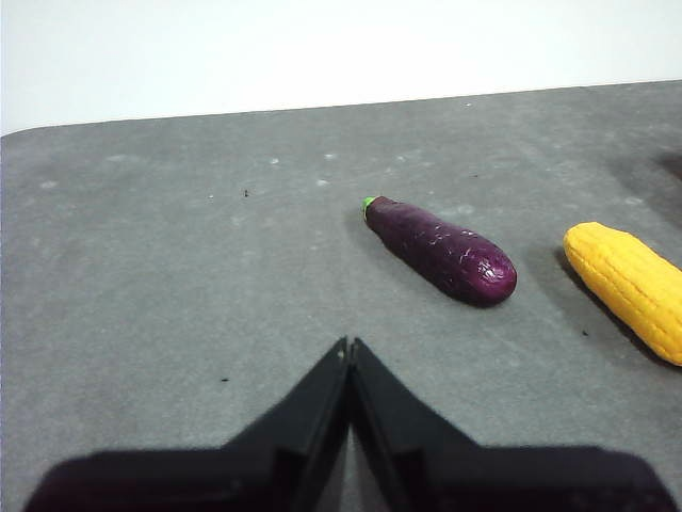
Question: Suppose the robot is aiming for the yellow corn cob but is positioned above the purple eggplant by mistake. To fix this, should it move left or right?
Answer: right

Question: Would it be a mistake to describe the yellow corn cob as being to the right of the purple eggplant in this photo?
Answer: no

